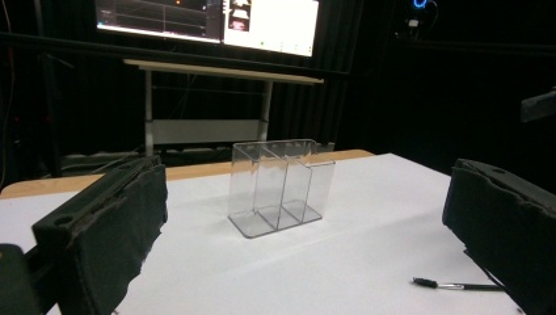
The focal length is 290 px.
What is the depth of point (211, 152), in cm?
234.6
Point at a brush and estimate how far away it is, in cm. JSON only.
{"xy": [456, 286], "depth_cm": 30.9}
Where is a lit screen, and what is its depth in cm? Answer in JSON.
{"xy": [211, 21], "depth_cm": 156.7}
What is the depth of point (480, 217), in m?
0.079
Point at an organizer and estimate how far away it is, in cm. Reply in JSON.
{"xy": [282, 184], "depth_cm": 34.0}
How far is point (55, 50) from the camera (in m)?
0.860
